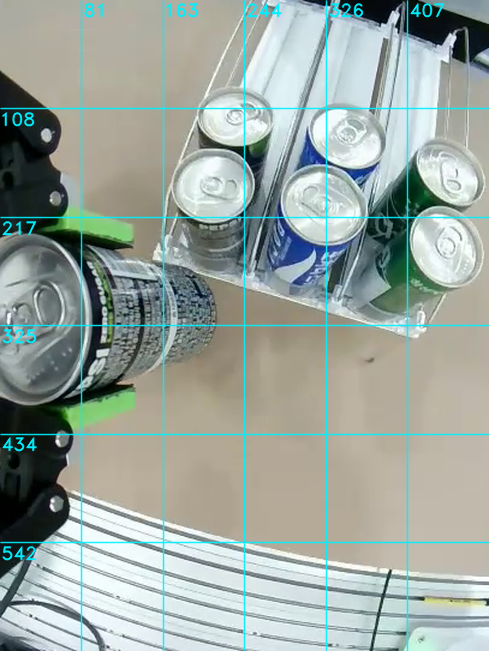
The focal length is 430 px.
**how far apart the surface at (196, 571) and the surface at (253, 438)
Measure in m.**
0.241 m

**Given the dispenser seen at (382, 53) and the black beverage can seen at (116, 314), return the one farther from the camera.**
the dispenser

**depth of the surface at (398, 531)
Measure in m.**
0.354 m

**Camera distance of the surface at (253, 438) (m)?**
0.363 m

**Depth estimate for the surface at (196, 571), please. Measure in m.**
0.470 m

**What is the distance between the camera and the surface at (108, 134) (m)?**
0.398 m

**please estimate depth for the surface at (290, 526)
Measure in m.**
0.352 m

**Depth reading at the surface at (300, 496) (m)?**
0.356 m

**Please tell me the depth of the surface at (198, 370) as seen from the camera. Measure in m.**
0.369 m

